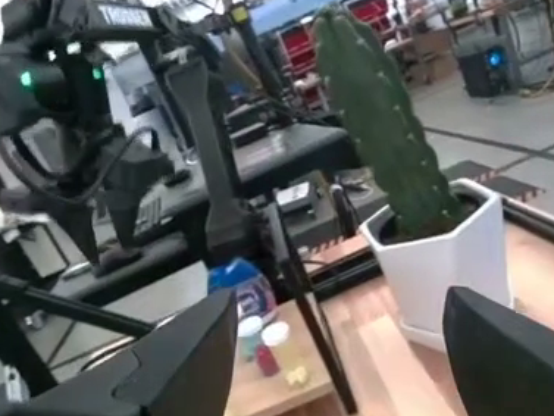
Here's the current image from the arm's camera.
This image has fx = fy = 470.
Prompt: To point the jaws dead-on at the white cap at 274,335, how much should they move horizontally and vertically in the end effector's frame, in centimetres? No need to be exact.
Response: 3 cm left, then 20 cm down

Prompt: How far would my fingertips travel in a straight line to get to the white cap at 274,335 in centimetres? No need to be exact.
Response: 35 cm

